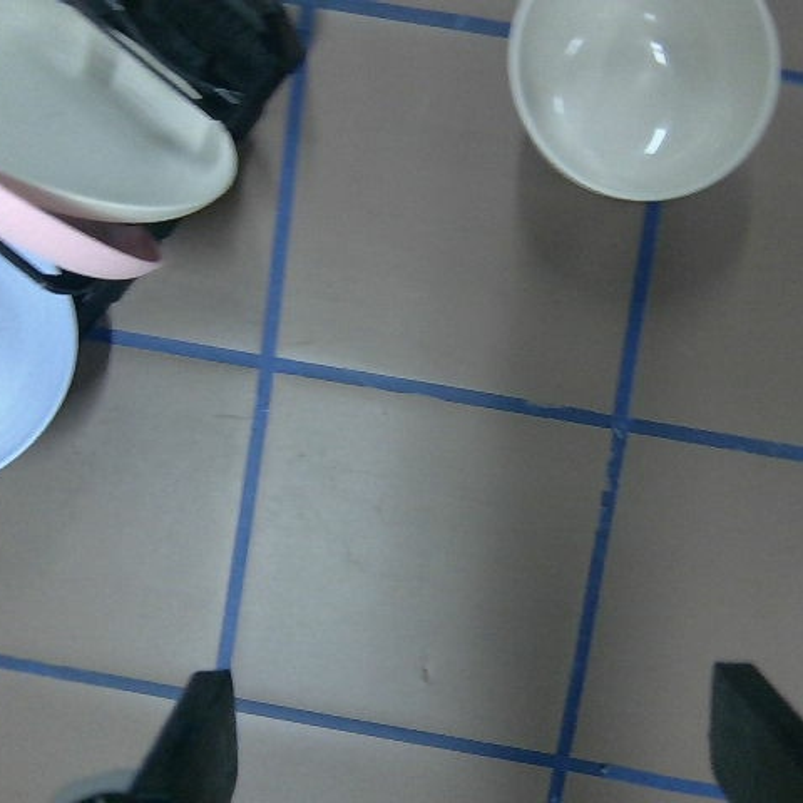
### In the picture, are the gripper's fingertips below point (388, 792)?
No.

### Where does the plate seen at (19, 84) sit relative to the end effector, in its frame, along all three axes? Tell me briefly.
Looks like 233 mm left, 205 mm up and 297 mm forward.

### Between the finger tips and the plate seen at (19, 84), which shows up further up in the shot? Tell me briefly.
In the shot, the plate seen at (19, 84) appears further up.

